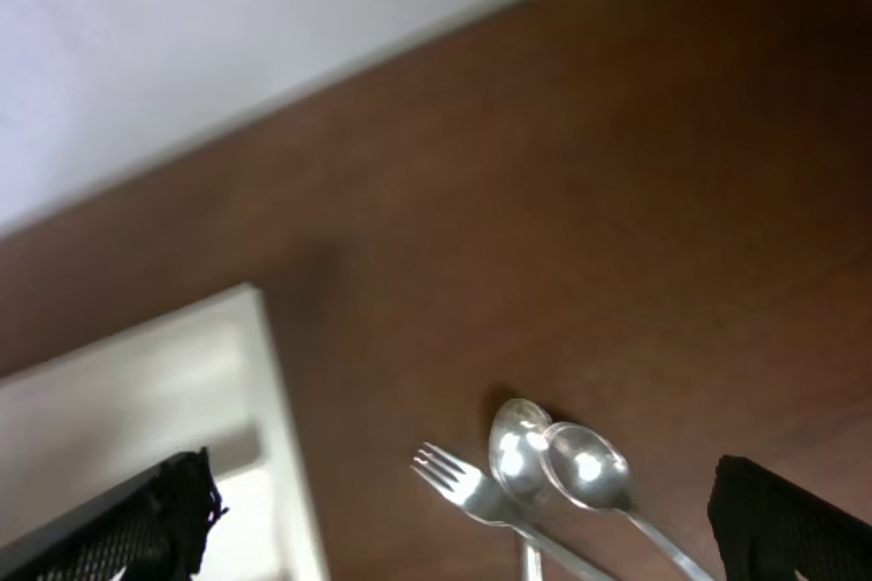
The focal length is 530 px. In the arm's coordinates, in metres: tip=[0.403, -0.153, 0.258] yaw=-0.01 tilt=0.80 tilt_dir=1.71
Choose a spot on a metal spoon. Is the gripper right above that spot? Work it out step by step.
Metal spoon: at (582, 460)
Spot straight below the gripper: (518, 484)
Offset right in the picture ≈ 0.042 m
Offset up in the picture ≈ 0.015 m
Picture right, in the arm's axes = (cos(yaw), sin(yaw)) = (cos(-0.01), sin(-0.01)) = (1.000, -0.010)
Picture up, in the arm's axes = (-sin(yaw), cos(yaw)) = (0.010, 1.000)
Move = offset right × picture right + offset up × picture up = 0.042 × (1.000, -0.010) + 0.015 × (0.010, 1.000) = (0.042, 0.015) m
Goal = tip + move = (0.403, -0.153) + (0.042, 0.015) = (0.445, -0.138) m
Distance to move = √(0.042² + 0.015²) = 0.045 m
Lined up (within 0.02 m)? 0.045 ≥ 0.02, so no
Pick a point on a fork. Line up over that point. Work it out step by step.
Fork: at (470, 491)
Spot straight below the gripper: (518, 484)
Offset right in the picture ≈ -0.031 m
Offset up in the picture ≈ -0.004 m
Picture right, in the arm's axes = (cos(yaw), sin(yaw)) = (cos(-0.01), sin(-0.01)) = (1.000, -0.010)
Picture up, in the arm's axes = (-sin(yaw), cos(yaw)) = (0.010, 1.000)
Move = offset right × picture right + offset up × picture up = -0.031 × (1.000, -0.010) + (-0.004) × (0.010, 1.000) = (-0.031, -0.004) m
Goal = tip + move = (0.403, -0.153) + (-0.031, -0.004) = (0.372, -0.157) m
Distance to move = √((-0.031)² + (-0.004)²) = 0.031 m
Already lined up (within 0.02 m)? 0.031 ≥ 0.02, so no
